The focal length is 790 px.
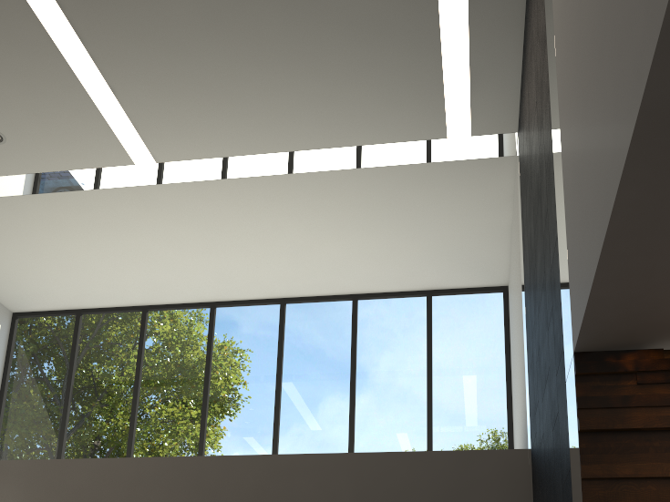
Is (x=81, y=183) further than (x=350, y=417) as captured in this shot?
No

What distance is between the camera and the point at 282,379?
9.02 m

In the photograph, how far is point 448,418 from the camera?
27.6ft

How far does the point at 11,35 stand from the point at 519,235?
13.6 ft

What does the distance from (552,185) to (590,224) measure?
1.30m

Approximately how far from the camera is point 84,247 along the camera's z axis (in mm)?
8718

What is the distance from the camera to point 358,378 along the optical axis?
886 cm

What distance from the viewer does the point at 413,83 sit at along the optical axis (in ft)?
21.3

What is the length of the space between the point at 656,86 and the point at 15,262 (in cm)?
838

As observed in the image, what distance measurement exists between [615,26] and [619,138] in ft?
0.99

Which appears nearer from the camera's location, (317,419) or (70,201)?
(70,201)

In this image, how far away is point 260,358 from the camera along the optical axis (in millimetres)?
9213

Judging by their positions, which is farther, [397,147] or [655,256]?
[397,147]

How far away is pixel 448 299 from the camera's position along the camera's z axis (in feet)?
30.1

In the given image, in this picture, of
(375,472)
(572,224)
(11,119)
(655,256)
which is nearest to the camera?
(655,256)

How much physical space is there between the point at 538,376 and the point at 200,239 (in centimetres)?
461

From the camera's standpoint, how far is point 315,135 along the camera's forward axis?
7042 millimetres

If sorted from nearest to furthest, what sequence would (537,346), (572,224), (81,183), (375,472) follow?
(572,224), (537,346), (375,472), (81,183)

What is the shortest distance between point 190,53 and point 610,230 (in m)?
4.60

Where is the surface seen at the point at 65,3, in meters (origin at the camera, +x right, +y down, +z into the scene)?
(-1.83, -1.62, 6.00)

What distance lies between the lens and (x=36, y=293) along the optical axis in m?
9.67

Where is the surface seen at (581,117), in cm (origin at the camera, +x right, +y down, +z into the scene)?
(86, -45, 293)

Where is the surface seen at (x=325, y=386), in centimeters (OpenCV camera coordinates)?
(-11, 151, 888)
